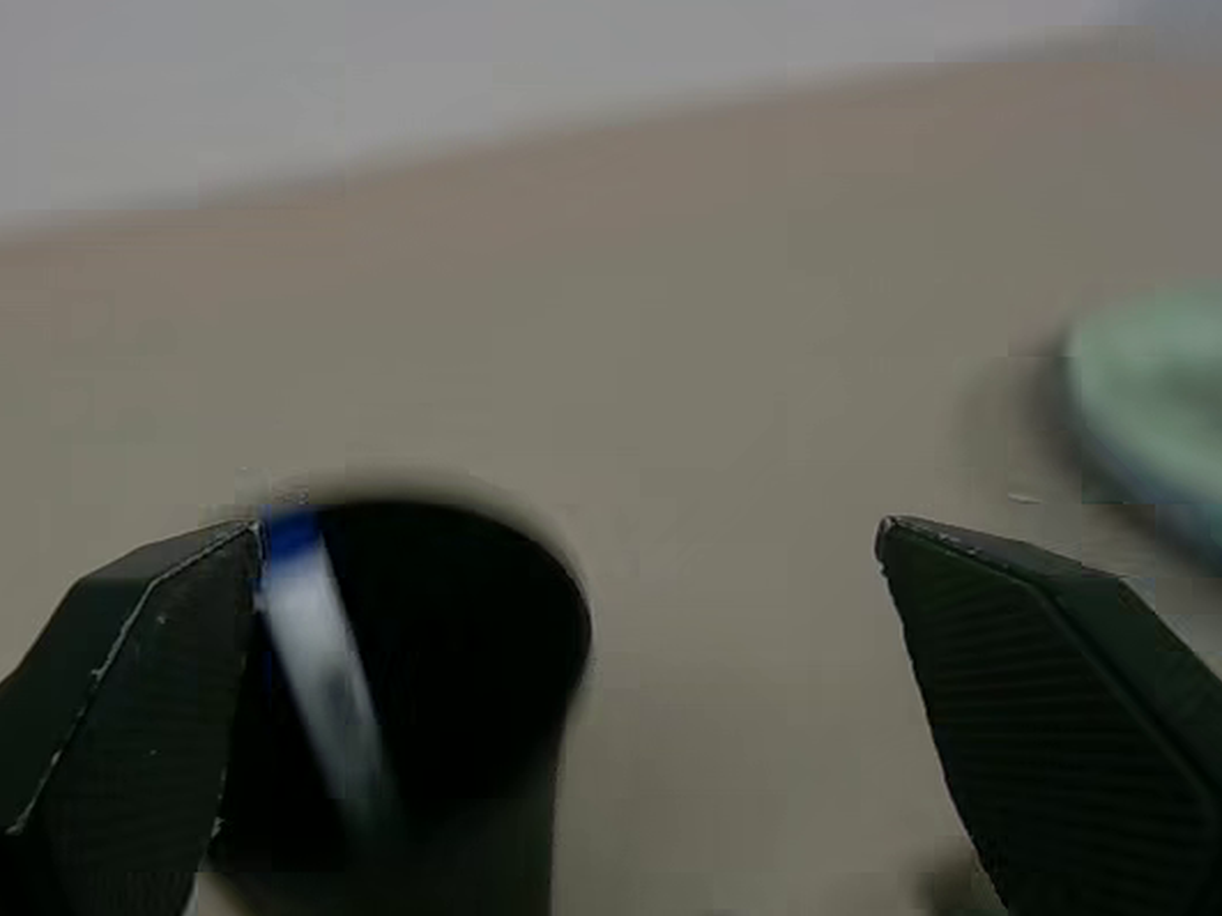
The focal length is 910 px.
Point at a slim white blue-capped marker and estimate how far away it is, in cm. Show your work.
Position in the image: (325, 675)
Edge pixels: (291, 689), (362, 667)
Size in pixels = √((362 − 291)² + (689 − 667)²) = 74 px
Actual size ≈ 1.4 cm
Depth = focal length × actual size ÷ size in pixels = 910 × 1.4 ÷ 74 = 17.2 cm
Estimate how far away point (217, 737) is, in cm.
8.8
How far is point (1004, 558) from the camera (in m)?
0.081
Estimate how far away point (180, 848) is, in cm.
7.7
